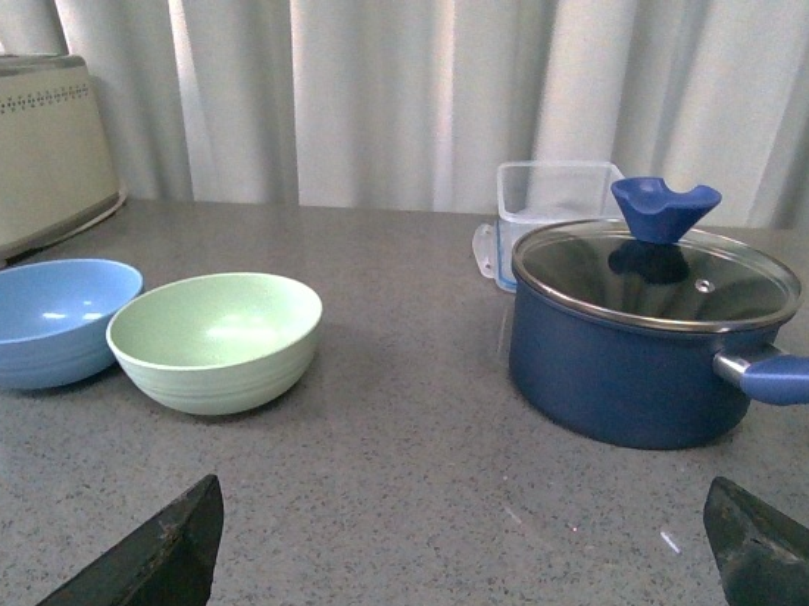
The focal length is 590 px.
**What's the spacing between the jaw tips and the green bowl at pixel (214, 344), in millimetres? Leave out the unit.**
372

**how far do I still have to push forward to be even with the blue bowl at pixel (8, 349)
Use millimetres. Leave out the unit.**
234

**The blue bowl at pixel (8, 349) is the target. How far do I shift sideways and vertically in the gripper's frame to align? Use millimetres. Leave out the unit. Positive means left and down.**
252, 102

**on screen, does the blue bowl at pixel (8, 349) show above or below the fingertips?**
above

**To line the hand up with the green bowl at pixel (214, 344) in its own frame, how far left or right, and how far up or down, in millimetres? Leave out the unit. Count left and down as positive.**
152, 140

